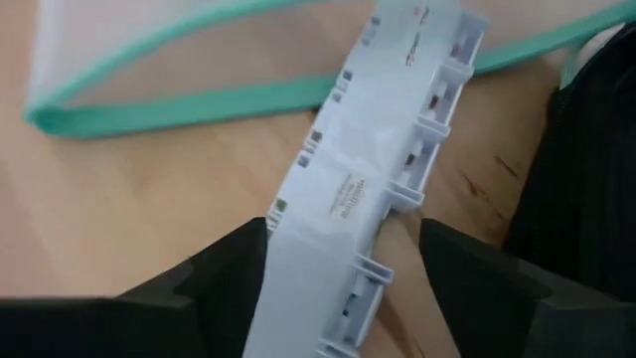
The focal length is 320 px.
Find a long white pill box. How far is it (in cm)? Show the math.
Pixel: (368, 169)
Edge pixels: (296, 157), (419, 206)
Size in pixels = √((419 - 296)² + (206 - 157)²) = 132 px
Physical size ≈ 5.2 cm
Distance from the camera = focal length × physical size / size in pixels = 320 × 5.2 / 132 = 12.6 cm
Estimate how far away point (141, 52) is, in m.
0.17
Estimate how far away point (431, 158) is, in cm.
13.8
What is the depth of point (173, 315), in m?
0.05
